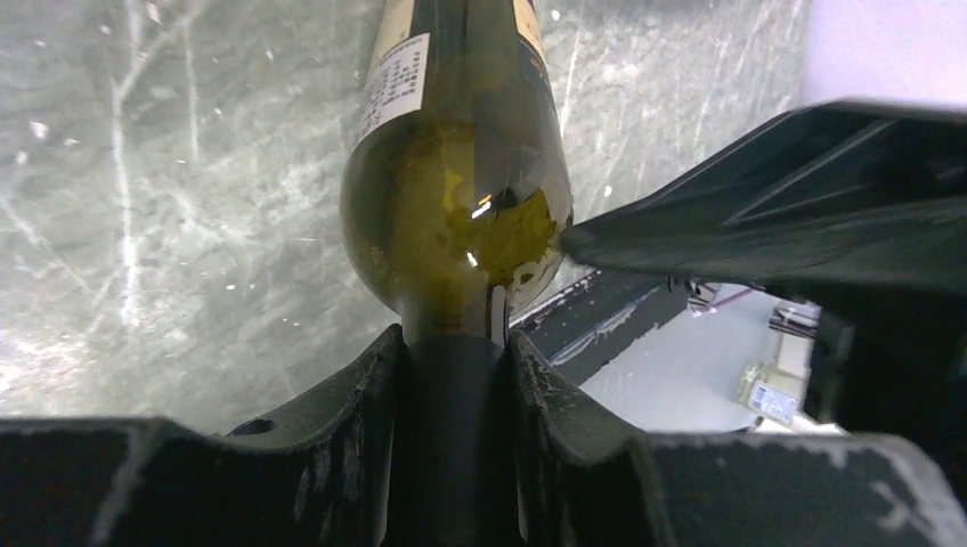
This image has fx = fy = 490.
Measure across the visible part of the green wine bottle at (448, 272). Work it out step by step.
True size ≈ 5.8 cm
Endpoints: (357, 272), (555, 272)
Size in pixels = 555 - 357 = 198 px
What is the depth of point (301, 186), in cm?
27.2
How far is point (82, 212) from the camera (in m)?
0.213
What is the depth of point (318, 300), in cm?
29.8
